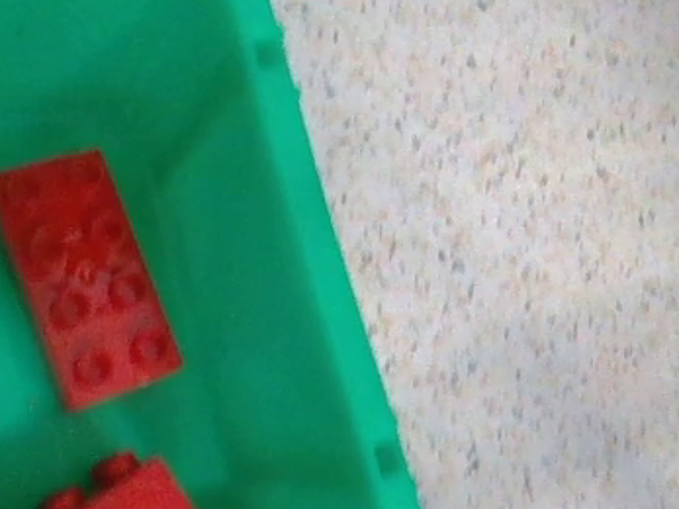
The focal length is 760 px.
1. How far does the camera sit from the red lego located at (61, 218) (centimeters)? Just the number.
19.6
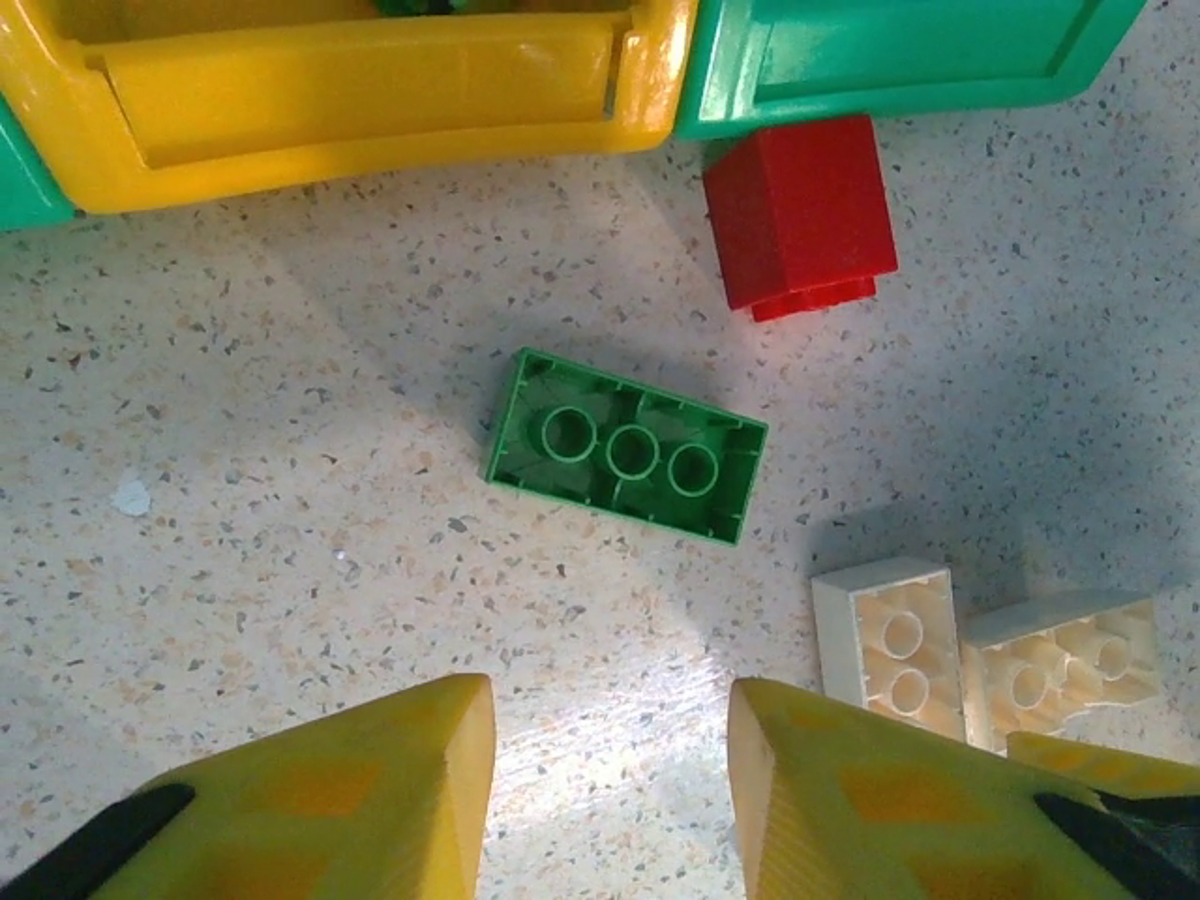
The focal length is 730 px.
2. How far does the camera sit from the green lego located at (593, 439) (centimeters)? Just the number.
16.9
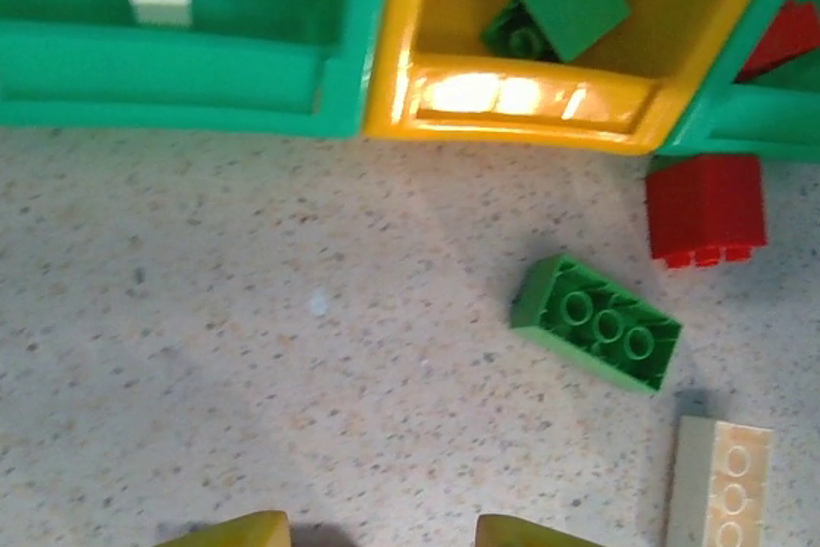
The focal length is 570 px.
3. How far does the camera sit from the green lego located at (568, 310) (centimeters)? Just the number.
23.0
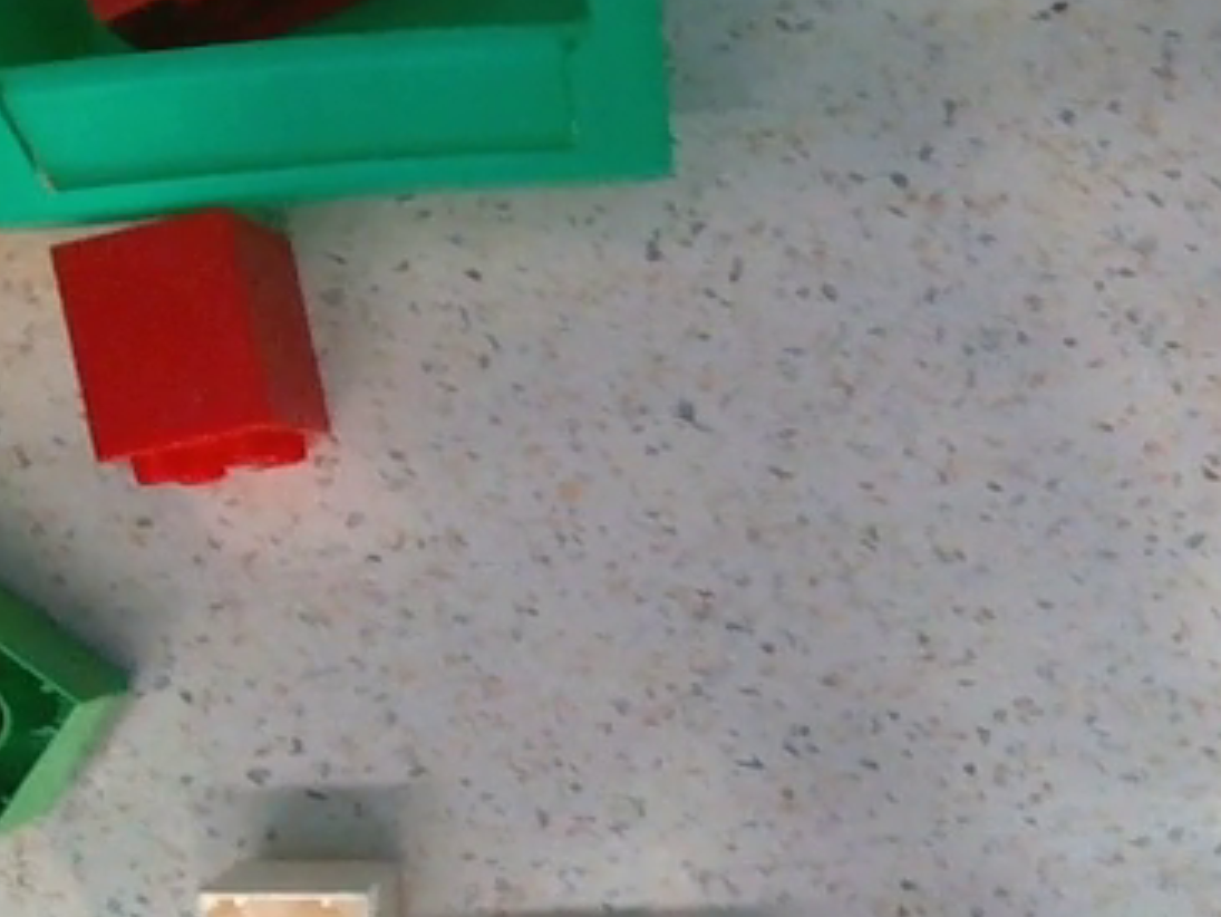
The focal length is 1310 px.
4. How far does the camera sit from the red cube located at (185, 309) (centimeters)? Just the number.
22.2
